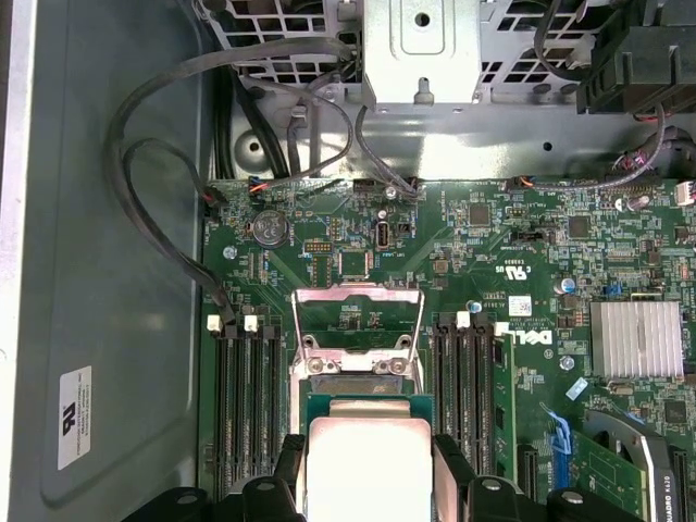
1. So how far is the point at column 285, row 54 from the point at column 91, row 310 (mm)? A rough figure will do.
124 mm.
2. Would you say the point at column 344, row 74 sits under 110 mm away from the camera? Return a boolean.
False
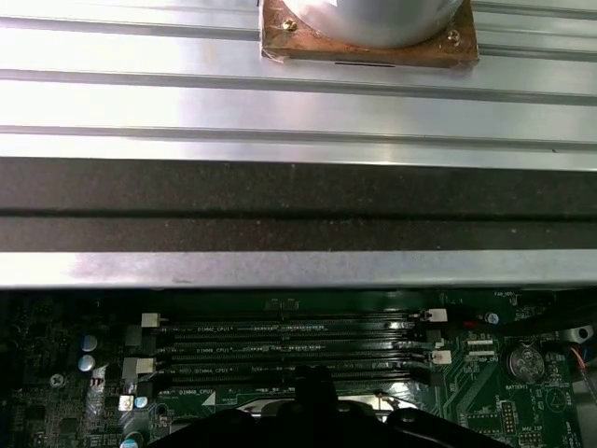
3. So how far is the point at column 97, row 412 from the point at column 425, row 389 (mm)? A rough figure will do.
166 mm.
4. Would you say the point at column 568, row 208 sits under 30 mm away from the camera? Return a boolean.
False
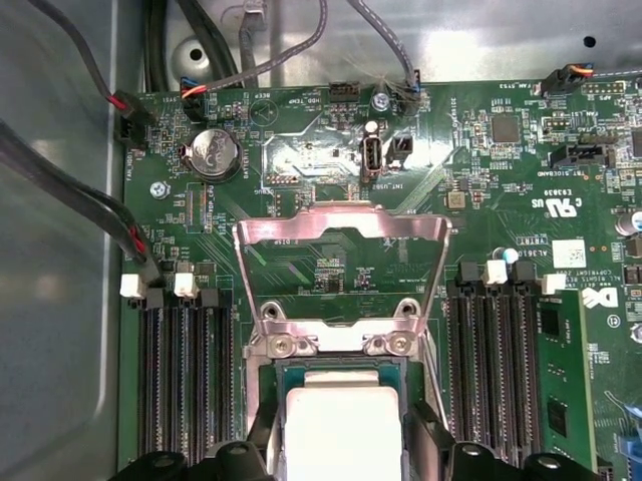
5. So how far is the point at column 151, row 49 from the point at column 33, row 199 (mm)? A rough figure will do.
104 mm.
6. Would you say the point at column 75, row 144 sits under 200 mm away from the camera? Return a boolean.
True
